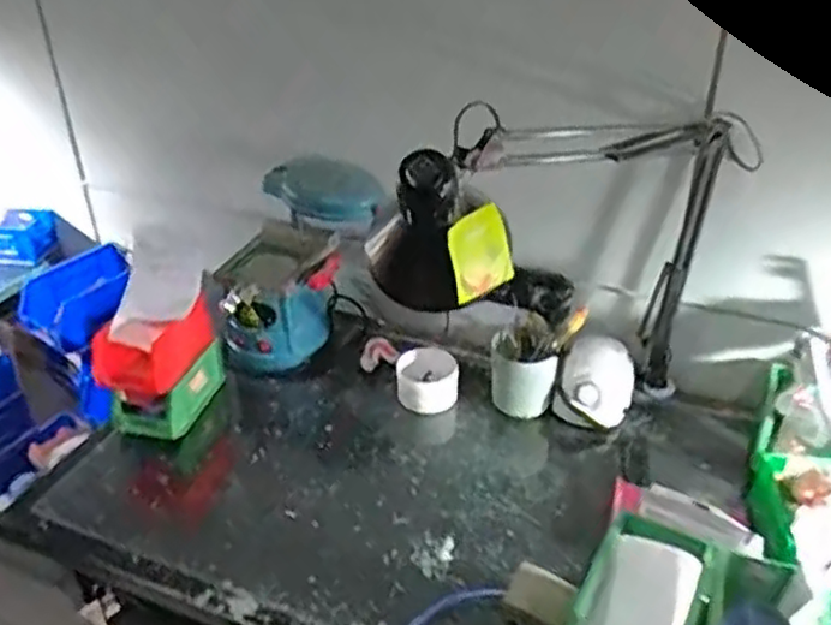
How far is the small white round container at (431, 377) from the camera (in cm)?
122.7
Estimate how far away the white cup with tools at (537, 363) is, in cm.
119.8
